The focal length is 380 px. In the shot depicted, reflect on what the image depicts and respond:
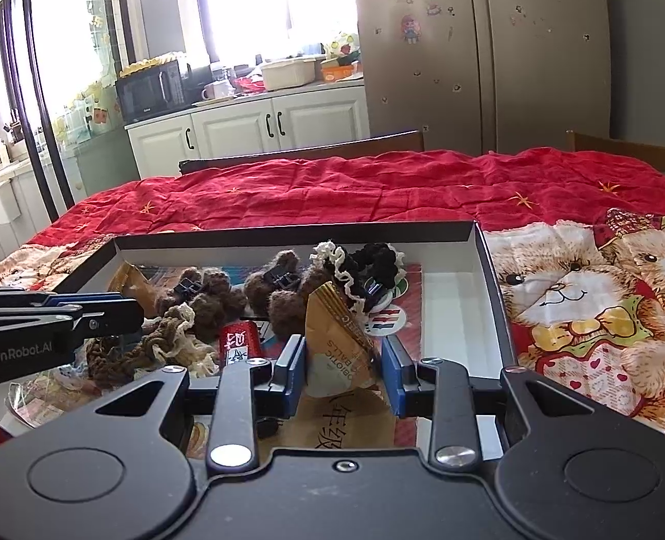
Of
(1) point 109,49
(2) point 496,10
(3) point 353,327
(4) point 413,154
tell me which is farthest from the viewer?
(1) point 109,49

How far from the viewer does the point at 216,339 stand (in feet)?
0.741

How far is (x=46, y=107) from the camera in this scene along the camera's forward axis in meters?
1.336

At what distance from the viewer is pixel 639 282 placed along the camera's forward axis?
0.704 feet

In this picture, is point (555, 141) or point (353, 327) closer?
point (353, 327)

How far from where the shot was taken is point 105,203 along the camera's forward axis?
0.558m

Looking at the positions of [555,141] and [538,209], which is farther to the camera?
[555,141]

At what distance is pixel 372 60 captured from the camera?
1.149 metres

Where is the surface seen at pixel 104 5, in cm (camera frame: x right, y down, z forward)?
(-140.6, -156.8, 159.5)

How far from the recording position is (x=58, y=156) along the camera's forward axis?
4.872ft

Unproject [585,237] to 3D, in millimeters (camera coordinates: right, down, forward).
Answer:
(208, -24, 266)

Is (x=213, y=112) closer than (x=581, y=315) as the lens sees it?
No

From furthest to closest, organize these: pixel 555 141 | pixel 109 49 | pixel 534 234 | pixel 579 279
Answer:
pixel 109 49 → pixel 555 141 → pixel 534 234 → pixel 579 279

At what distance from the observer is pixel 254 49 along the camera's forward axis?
1.922 meters

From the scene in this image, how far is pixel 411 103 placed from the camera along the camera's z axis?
1202 mm

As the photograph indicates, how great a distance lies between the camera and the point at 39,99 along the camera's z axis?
128.2cm

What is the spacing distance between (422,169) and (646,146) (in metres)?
0.466

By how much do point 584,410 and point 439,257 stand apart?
8.01 inches

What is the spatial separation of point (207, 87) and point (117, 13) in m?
0.915

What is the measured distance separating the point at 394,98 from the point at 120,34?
182.8 centimetres

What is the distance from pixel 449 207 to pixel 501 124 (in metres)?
1.023

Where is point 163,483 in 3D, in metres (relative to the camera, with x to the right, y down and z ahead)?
(-0.026, 0.033, 0.047)

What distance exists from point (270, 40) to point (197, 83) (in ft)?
1.643
